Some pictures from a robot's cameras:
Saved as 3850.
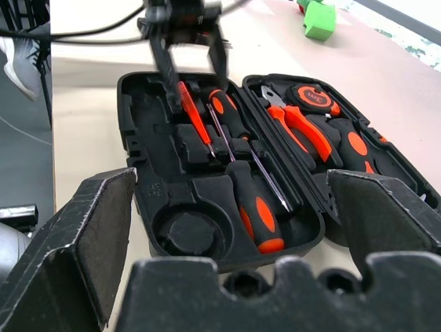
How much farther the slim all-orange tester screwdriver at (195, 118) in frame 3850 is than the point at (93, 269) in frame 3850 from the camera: 0.256 metres.
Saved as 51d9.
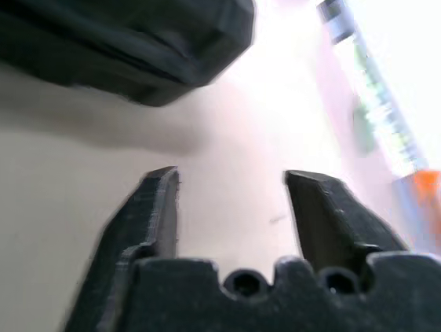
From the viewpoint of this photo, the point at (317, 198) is 0.081 metres away.
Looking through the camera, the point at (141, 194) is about 0.080 metres away.
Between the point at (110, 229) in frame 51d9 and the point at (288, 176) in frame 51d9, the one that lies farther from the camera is the point at (288, 176) in frame 51d9.
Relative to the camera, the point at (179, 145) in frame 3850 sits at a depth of 0.295 metres.
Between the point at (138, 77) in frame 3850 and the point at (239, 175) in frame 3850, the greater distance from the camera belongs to the point at (138, 77) in frame 3850.
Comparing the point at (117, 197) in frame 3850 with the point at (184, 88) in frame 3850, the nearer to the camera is the point at (117, 197) in frame 3850.
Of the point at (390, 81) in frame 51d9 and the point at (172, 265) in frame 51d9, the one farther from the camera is the point at (390, 81) in frame 51d9.
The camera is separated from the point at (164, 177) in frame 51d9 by 0.093 metres.
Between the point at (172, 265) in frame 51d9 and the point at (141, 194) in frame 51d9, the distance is 0.026 metres.
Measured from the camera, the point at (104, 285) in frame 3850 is 0.067 metres away.
